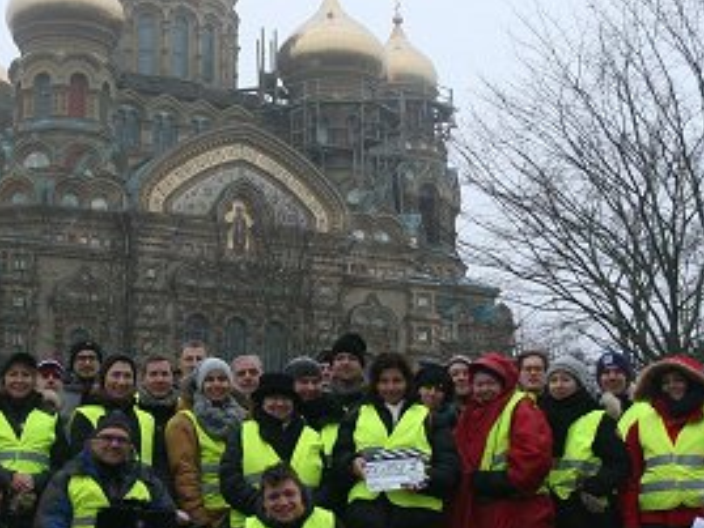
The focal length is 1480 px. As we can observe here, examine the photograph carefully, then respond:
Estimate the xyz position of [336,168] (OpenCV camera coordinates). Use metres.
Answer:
(-0.58, -3.42, 53.06)

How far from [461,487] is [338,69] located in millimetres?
45971

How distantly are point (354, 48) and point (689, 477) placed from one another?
46.1 metres

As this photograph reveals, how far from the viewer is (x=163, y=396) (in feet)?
30.1

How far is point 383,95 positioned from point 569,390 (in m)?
48.0

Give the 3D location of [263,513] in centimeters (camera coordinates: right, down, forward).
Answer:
(-48, 134, 789)

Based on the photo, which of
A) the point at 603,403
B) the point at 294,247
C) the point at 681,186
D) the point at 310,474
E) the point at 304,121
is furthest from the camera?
the point at 304,121

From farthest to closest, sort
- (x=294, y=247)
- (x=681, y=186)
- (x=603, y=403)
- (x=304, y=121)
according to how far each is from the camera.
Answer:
(x=304, y=121) > (x=294, y=247) > (x=681, y=186) > (x=603, y=403)

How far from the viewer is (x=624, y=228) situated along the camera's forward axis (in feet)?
60.3

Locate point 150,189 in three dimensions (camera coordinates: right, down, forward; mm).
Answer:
(-6074, -2255, 44172)

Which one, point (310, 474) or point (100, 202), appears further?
point (100, 202)

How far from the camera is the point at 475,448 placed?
8.71 metres

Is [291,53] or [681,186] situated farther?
[291,53]

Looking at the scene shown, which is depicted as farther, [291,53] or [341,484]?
[291,53]

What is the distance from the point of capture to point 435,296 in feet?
161

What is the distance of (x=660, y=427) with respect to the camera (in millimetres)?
8862

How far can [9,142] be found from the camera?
45.9m

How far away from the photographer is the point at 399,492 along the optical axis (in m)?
8.30

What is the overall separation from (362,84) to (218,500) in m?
46.3

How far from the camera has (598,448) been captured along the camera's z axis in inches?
344

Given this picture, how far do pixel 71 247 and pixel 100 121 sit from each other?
5.78m

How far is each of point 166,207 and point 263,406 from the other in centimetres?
3629

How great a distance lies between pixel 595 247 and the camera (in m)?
18.3
